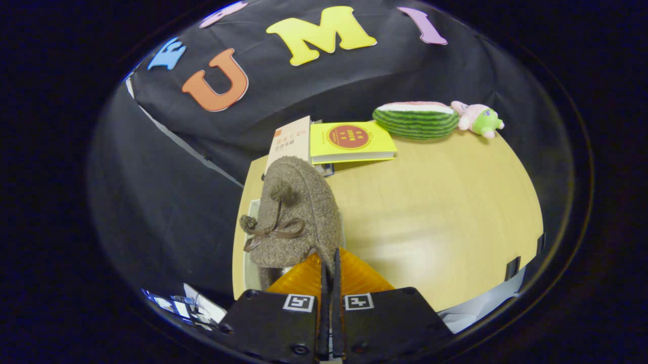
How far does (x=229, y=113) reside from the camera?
60.1 cm

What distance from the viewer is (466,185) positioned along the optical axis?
362mm

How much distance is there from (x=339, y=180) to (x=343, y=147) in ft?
0.420

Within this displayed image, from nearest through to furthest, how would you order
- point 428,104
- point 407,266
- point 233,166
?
point 407,266 → point 428,104 → point 233,166

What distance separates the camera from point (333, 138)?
51.2 centimetres

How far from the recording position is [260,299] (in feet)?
0.203

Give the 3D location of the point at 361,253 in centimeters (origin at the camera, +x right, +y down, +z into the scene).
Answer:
(8.0, 19.0, 39.3)

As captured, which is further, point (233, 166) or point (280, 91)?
point (233, 166)

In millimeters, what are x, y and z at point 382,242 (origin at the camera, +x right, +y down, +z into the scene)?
(134, 157, 386)

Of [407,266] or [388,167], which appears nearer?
[407,266]

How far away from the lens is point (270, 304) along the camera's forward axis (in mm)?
59

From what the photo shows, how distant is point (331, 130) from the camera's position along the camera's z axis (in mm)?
538

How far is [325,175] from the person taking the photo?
567 mm

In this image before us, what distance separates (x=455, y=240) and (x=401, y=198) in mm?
203

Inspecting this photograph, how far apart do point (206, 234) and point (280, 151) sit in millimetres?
712

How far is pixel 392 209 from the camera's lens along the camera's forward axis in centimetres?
42.5

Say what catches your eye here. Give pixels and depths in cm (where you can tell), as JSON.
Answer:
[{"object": "beige book", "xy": [291, 139], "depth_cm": 56.7}, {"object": "storage box", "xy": [248, 253]}, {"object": "brown fuzzy shoe", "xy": [298, 212]}, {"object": "wooden table", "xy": [435, 212], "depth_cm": 36.8}, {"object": "yellow book", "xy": [352, 141], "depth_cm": 50.2}, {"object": "watermelon plush", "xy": [416, 119], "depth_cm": 41.5}]

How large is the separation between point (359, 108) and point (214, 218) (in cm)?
101.7
